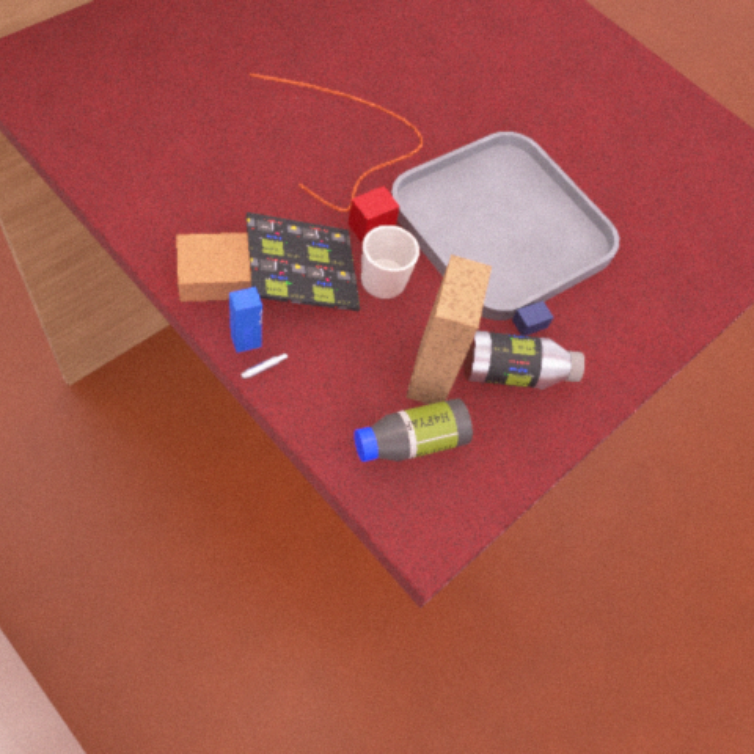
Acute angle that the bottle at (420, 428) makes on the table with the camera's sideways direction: 18 deg
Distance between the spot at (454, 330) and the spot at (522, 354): 13 centimeters
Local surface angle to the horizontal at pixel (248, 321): 90 deg
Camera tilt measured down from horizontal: 60 deg
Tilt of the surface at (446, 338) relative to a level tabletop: 90 deg
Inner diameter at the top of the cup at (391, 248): 5 centimeters
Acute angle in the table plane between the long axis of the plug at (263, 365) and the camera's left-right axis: 33 deg
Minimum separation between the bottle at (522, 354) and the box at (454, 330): 1 centimeter
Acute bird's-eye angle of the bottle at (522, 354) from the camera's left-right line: 2 deg
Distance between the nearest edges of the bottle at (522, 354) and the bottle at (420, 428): 3 centimeters
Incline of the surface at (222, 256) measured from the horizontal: 0 deg
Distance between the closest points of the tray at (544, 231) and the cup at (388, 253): 3 centimeters
